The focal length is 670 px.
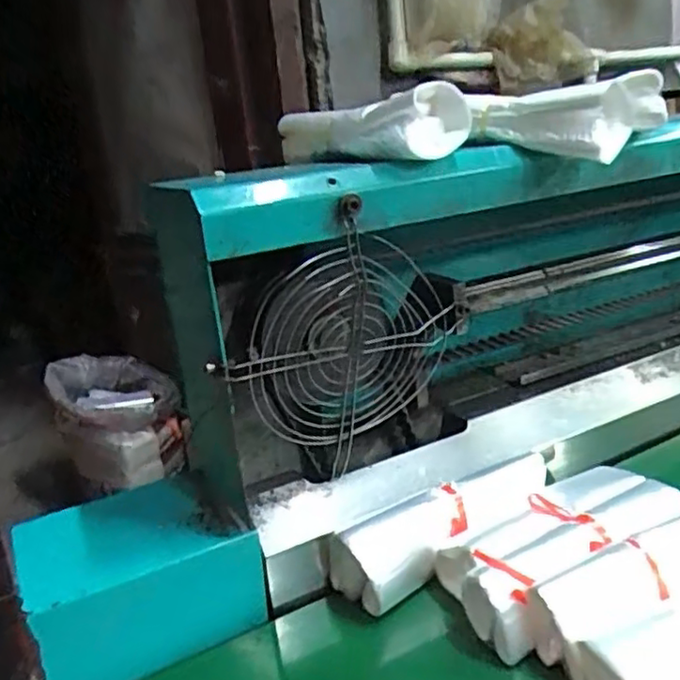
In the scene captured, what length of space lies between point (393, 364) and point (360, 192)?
0.15 metres

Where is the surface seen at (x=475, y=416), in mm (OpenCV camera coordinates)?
(131, 74, 646)

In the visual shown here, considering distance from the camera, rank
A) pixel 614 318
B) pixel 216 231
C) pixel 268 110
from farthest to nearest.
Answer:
pixel 268 110
pixel 614 318
pixel 216 231

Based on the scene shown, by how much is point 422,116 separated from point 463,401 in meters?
0.30

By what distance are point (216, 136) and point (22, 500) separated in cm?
127.1

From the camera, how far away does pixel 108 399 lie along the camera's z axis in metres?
1.91

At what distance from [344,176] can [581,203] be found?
0.776ft

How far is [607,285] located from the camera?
66.2 centimetres

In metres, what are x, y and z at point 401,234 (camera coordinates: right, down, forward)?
(0.047, -0.081, 0.509)

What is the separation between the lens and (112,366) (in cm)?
190.7

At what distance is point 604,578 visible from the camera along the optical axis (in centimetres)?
46.8

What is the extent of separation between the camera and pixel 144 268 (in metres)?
1.96

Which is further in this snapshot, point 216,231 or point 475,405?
point 475,405

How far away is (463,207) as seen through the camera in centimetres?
51.8

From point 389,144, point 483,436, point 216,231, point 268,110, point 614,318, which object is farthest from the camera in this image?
point 268,110

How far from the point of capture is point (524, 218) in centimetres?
56.3

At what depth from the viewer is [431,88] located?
0.48 m

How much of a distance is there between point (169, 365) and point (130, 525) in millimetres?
1560

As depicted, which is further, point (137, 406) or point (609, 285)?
point (137, 406)

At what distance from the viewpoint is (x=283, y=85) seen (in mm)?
1429

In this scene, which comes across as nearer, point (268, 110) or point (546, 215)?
point (546, 215)

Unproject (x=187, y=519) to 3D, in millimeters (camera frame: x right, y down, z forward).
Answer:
(-123, 146, 540)

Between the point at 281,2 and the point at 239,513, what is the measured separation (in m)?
1.15
